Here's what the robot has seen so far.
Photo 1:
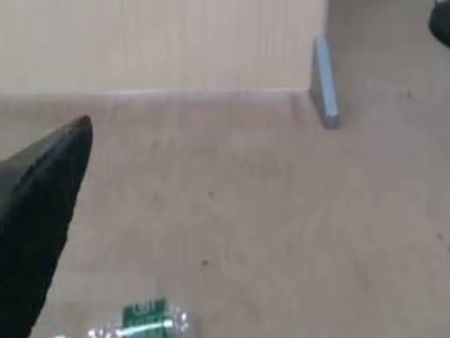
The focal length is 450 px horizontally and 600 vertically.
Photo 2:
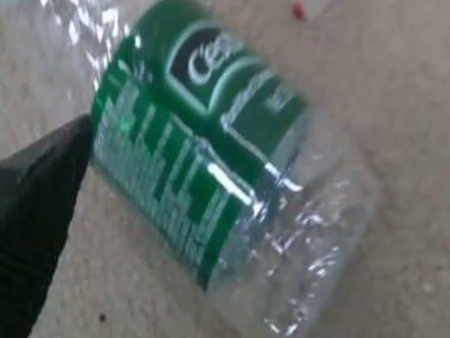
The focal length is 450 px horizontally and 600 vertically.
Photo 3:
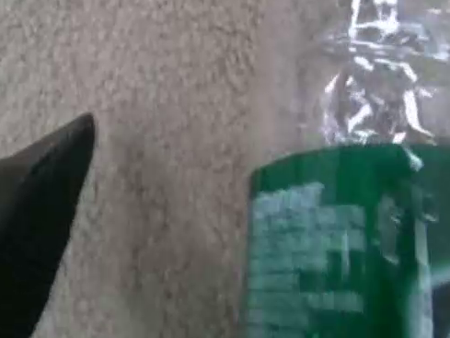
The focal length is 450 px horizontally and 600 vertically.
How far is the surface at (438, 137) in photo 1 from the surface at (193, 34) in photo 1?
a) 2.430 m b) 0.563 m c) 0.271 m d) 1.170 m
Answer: b)
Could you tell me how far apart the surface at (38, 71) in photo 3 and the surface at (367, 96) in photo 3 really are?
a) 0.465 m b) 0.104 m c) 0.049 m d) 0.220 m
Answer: b)
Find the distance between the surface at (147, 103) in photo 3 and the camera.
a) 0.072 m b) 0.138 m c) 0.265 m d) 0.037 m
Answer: b)
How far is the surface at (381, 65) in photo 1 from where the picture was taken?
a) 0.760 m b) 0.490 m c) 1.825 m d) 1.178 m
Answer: d)
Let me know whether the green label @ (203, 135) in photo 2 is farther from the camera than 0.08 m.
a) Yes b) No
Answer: a)
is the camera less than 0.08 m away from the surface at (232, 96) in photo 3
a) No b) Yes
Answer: a)
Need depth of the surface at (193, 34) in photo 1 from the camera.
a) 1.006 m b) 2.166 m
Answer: a)
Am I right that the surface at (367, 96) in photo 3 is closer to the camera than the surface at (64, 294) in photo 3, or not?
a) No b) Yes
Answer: b)
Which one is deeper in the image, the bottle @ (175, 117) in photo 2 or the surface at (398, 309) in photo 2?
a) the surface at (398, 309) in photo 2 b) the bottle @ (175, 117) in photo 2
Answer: a)
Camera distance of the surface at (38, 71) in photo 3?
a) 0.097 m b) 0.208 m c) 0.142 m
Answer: c)
